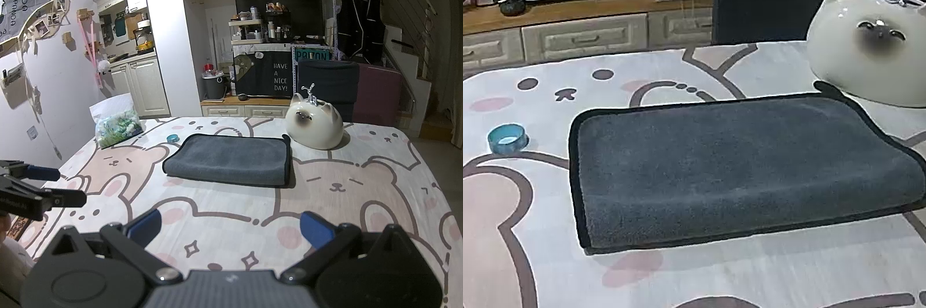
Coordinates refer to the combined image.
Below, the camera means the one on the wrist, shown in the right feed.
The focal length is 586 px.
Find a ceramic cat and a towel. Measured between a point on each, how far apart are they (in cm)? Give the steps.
Ceramic cat: at (883, 51), depth: about 59.7 cm
Towel: at (742, 169), depth: about 51.5 cm
Difference in the image plane: about 20.5 cm
Depth difference = 59.7 - 51.5 = 8.2 cm
Total distance = sqrt(difference in the image plane^2 + depth difference^2) = sqrt(20.5^2 + 8.2^2) = 22.1 cm
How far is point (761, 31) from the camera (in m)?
1.379
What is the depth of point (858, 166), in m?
0.511
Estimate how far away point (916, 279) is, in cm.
43.7
